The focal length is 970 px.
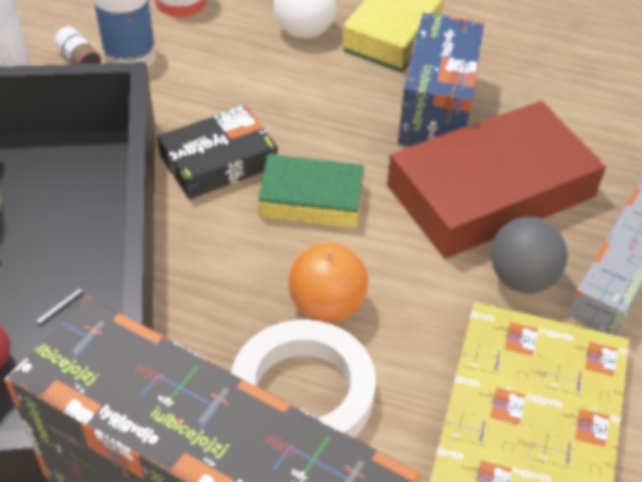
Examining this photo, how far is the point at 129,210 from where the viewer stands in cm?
80.2

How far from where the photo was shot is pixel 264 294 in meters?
0.843

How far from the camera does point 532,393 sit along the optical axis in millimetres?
761

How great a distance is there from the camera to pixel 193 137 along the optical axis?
927 mm

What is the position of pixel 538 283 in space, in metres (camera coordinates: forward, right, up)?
(0.810, 0.184, -0.036)

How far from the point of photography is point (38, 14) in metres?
1.090

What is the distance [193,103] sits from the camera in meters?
1.002

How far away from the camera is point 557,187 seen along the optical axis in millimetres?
880

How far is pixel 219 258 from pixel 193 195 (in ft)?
0.254

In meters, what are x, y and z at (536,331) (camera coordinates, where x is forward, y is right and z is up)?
(0.801, 0.181, -0.076)

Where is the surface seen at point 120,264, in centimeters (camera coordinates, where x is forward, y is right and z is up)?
(85.7, -17.4, -2.1)

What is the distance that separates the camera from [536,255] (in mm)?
801

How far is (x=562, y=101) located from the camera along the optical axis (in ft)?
3.349
